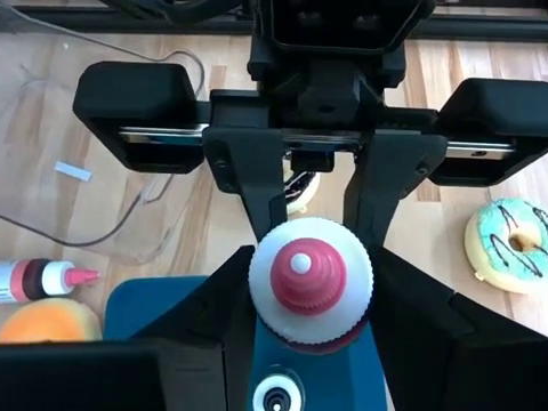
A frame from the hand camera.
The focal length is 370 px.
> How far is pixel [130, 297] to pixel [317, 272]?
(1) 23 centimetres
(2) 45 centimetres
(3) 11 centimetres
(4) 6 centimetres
(1)
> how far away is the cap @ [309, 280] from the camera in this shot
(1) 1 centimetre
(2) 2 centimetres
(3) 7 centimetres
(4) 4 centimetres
(3)
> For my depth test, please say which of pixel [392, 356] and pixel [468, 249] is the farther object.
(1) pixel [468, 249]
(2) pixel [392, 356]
(1)
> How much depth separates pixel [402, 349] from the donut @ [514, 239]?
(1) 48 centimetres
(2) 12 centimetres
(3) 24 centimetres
(3)
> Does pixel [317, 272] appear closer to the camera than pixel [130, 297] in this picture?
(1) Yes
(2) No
(1)
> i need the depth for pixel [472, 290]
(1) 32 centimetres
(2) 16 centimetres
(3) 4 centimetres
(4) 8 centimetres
(1)
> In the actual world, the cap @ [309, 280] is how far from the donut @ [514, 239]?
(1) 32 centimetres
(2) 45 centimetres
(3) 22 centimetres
(1)
